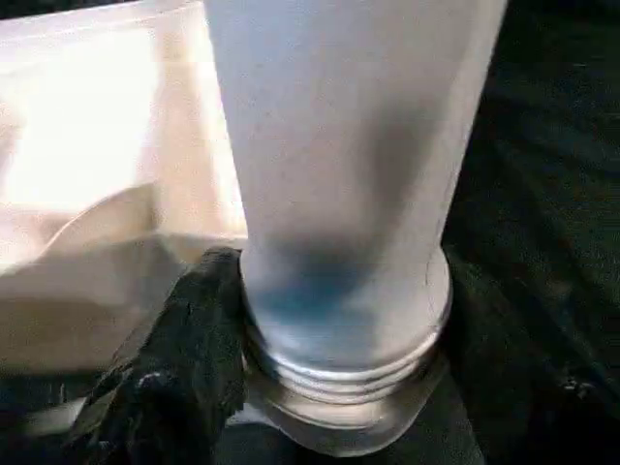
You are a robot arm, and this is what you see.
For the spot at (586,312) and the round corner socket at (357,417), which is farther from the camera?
the spot at (586,312)
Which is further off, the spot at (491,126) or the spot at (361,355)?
the spot at (491,126)
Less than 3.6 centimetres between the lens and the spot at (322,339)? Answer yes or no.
no
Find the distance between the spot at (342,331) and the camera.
7.5 centimetres
